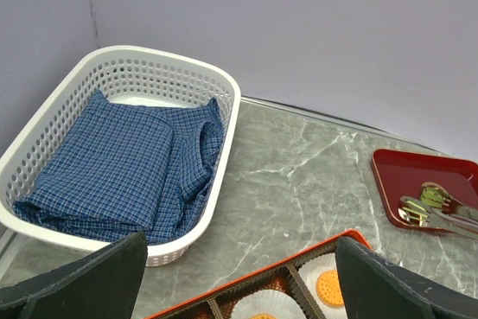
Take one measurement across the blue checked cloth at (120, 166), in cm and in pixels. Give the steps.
Actual size ≈ 20.8 cm
Opposite edges: (48, 161), (214, 174)
Size in pixels = √((214 − 48)² + (174 − 161)²) = 167 px
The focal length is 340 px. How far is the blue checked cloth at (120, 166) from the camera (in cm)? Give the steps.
Depth = focal length × actual size / size in pixels = 340 × 20.8 / 167 = 42.3 cm
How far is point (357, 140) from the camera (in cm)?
64.8
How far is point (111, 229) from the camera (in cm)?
40.2
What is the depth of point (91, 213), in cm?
38.2
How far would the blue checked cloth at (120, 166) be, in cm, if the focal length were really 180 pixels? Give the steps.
Depth = focal length × actual size / size in pixels = 180 × 20.8 / 167 = 22.4 cm
